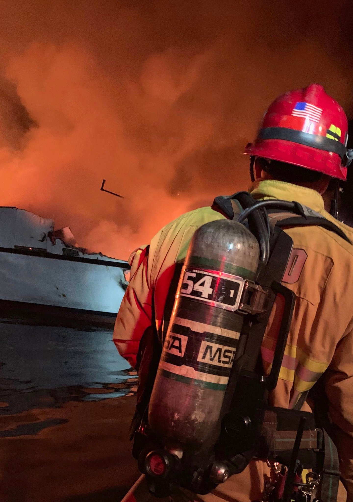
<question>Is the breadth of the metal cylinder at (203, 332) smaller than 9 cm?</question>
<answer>nope</answer>
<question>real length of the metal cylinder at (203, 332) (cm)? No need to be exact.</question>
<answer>about 49 cm</answer>
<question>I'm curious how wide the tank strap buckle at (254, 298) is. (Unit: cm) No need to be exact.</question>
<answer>about 6 cm</answer>
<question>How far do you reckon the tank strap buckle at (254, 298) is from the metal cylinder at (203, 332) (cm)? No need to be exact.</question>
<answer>about 13 cm</answer>
